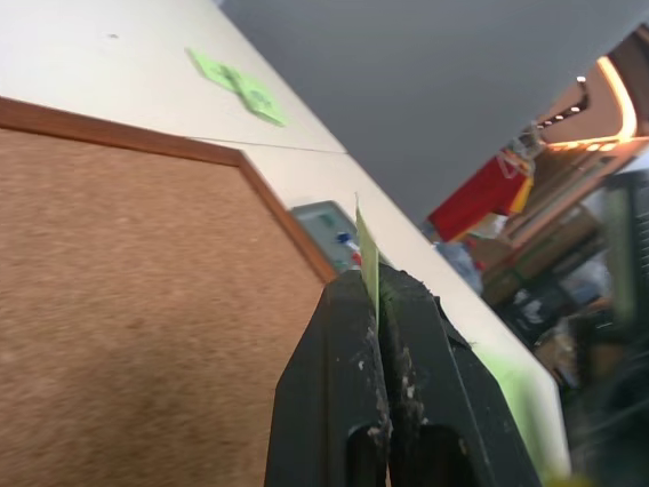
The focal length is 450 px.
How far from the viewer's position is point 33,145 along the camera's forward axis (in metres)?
0.185

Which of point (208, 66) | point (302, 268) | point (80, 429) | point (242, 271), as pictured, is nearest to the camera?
point (80, 429)

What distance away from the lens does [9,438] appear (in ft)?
0.358

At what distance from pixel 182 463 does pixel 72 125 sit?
0.169 meters

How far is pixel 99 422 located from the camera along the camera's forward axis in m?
0.126

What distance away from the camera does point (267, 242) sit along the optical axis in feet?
0.882

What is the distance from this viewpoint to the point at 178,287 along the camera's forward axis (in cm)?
18.7

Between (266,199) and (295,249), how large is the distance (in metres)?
0.041

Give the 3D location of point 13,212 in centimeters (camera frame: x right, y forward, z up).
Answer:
(-10.9, 15.5, 1.1)

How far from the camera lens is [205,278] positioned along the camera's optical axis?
0.204 meters

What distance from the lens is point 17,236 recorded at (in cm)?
15.0

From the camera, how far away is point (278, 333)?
0.213 meters

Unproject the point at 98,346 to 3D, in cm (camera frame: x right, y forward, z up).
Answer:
(-7.3, 14.3, -3.3)

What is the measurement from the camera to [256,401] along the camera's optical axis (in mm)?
173

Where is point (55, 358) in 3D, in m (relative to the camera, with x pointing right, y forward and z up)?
(-0.079, 0.130, -0.034)

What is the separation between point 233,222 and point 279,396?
20.4 cm

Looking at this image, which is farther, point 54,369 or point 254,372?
point 254,372

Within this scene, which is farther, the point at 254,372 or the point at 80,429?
the point at 254,372

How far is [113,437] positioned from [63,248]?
0.235 ft

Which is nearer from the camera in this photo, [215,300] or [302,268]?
[215,300]

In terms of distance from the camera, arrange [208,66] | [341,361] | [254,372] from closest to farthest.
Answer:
1. [341,361]
2. [254,372]
3. [208,66]

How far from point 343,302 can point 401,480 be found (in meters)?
0.028
